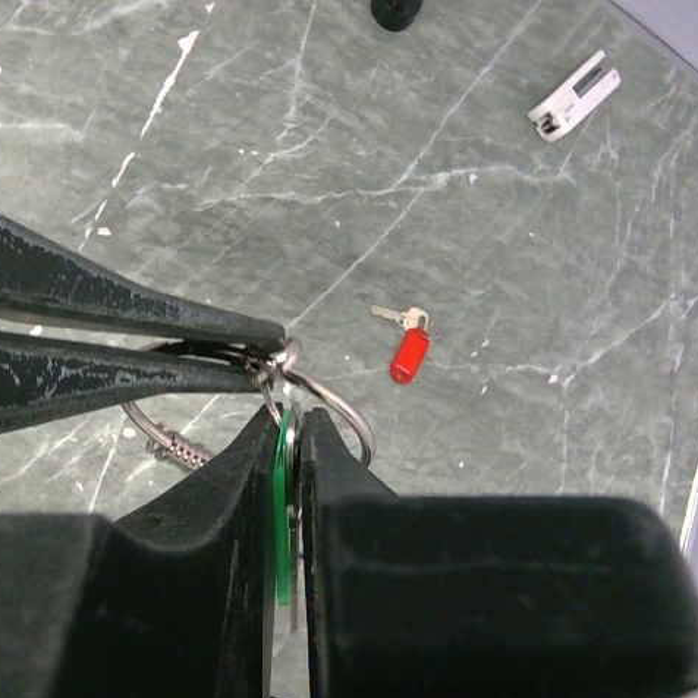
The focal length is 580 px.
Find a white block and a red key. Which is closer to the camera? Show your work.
White block: at (574, 96), depth ≈ 52.4 cm
Red key: at (408, 352), depth ≈ 46.9 cm
Compare the depths: 46.9 < 52.4
Answer: red key
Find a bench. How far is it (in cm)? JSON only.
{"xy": [497, 233], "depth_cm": 51.5}
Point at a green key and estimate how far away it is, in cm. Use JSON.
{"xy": [283, 506], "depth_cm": 11.6}
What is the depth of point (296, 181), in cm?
45.6
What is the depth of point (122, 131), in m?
0.41
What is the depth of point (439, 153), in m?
0.50
